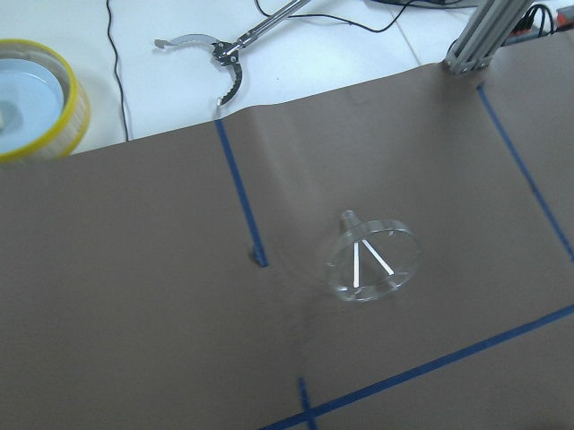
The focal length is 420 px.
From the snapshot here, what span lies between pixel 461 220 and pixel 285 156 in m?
0.257

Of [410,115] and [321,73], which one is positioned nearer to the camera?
[410,115]

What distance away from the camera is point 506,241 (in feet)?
1.863

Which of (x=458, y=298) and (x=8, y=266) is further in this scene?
(x=458, y=298)

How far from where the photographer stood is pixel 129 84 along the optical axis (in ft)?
2.299

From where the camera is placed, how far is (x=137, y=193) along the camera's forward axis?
1.724 ft

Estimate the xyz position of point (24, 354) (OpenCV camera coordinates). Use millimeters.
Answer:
(-282, 148, 446)

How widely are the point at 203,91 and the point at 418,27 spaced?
0.449 metres

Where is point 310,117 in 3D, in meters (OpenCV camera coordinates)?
(0.034, -0.143, 0.598)

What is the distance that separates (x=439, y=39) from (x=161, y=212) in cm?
64.2

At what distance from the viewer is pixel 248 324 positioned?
48.7 centimetres

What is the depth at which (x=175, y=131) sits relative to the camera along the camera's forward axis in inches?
22.15

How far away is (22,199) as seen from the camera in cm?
50.4

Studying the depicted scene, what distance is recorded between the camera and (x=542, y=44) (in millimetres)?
710

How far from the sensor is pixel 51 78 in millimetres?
610

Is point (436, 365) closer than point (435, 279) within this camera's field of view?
Yes

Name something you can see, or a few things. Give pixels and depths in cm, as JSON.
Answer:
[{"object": "aluminium post", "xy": [480, 37], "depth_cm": 58.0}, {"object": "yellow-rimmed bowl", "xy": [37, 99], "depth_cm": 60.7}]

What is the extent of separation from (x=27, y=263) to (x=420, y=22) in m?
0.798
